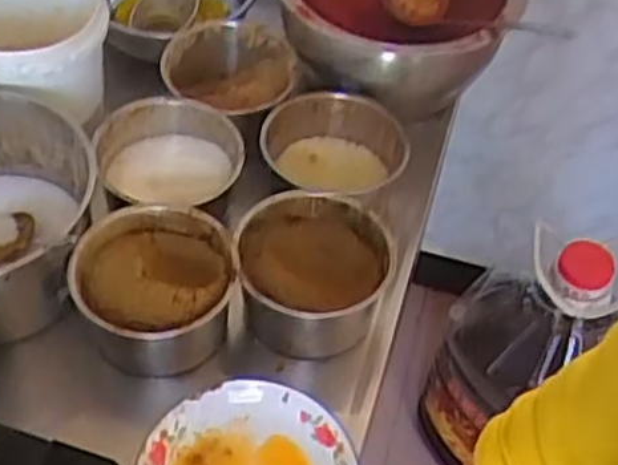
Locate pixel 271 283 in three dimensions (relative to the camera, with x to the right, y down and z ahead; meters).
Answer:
(-0.034, 0.047, 0.840)

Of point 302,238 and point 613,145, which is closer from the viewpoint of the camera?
point 302,238

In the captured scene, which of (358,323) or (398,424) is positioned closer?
(358,323)

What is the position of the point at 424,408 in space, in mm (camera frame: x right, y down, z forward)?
(171, 260, 1341)

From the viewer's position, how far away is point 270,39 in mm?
1001

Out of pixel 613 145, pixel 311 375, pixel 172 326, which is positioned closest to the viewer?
pixel 172 326

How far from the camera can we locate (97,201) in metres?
0.868

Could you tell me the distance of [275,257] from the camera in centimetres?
86.0

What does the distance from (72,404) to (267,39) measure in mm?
445

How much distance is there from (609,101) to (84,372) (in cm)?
73.9

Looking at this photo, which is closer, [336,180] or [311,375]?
[311,375]

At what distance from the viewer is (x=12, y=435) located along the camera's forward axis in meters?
0.700

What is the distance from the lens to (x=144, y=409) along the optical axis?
0.848 m

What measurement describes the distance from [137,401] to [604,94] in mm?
705

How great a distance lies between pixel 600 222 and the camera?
1.346m

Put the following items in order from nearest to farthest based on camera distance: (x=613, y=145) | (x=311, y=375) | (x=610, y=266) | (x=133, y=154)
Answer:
(x=311, y=375)
(x=133, y=154)
(x=610, y=266)
(x=613, y=145)

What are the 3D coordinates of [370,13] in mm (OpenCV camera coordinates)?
(69, -246, 1035)

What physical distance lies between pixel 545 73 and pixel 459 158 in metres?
0.182

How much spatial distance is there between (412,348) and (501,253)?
0.792 feet

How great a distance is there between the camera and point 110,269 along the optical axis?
2.686 ft

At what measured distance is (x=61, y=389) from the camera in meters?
0.840

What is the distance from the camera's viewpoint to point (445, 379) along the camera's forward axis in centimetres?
126.1

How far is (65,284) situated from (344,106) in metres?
0.346
